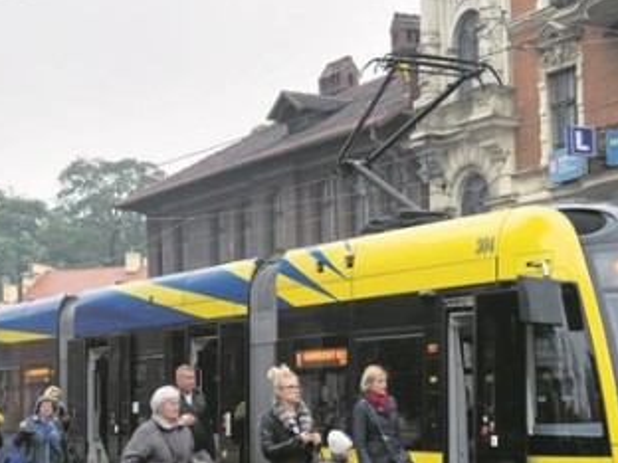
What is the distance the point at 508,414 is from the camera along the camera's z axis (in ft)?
36.9

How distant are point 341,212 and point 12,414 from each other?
67.5 feet

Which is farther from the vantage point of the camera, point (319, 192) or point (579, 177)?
point (319, 192)

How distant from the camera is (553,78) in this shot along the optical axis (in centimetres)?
3350

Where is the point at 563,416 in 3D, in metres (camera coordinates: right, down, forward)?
(2.04, 1.49, 10.81)

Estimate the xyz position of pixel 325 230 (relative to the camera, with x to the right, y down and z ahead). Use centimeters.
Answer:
(54, -3, 4379)

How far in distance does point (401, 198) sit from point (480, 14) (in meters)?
16.9

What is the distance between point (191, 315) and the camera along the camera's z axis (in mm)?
17674

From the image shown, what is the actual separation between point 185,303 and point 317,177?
2624 cm

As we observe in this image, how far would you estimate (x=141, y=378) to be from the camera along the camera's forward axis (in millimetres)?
19030

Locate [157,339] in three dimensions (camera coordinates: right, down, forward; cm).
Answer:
(-204, 146, 1861)

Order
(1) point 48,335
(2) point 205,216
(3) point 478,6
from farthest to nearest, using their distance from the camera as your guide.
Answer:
(2) point 205,216 > (3) point 478,6 > (1) point 48,335

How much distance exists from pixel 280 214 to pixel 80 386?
25.3 m

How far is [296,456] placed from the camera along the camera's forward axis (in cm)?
981

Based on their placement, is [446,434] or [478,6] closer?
[446,434]

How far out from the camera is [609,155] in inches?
1136

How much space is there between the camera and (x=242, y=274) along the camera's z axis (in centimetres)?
1656

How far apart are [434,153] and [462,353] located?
999 inches

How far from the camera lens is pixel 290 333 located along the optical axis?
1523 centimetres

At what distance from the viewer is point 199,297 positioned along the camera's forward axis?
17.5 metres

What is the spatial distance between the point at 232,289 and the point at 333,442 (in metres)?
6.42

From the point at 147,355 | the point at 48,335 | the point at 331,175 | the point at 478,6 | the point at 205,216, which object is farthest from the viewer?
the point at 205,216
